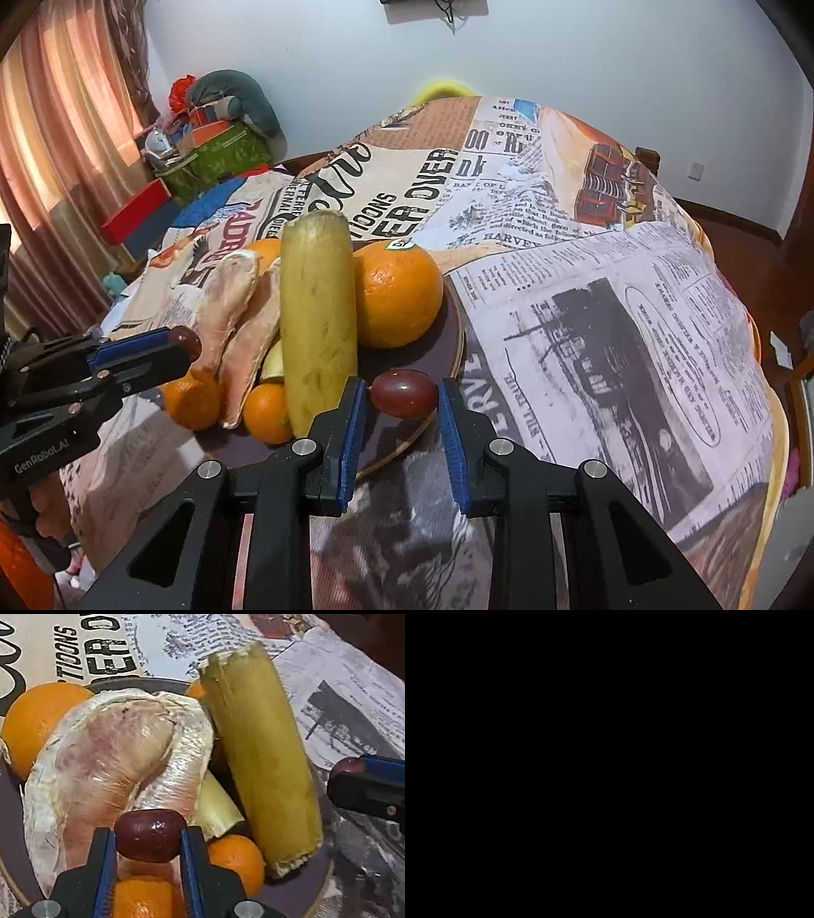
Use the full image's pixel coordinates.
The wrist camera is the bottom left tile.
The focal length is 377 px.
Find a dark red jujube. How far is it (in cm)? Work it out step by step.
Position in the image: (151, 836)
Endpoints: (150, 809), (150, 863)
Size in the image = 863 - 809 = 54 px
True size ≈ 1.8 cm
Depth = focal length × true size / size in the image = 377 × 1.8 / 54 = 12.6 cm
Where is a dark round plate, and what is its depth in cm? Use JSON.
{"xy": [5, 833], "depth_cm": 16.6}
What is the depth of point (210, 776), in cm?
18.6
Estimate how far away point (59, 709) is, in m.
0.181
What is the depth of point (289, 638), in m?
0.400
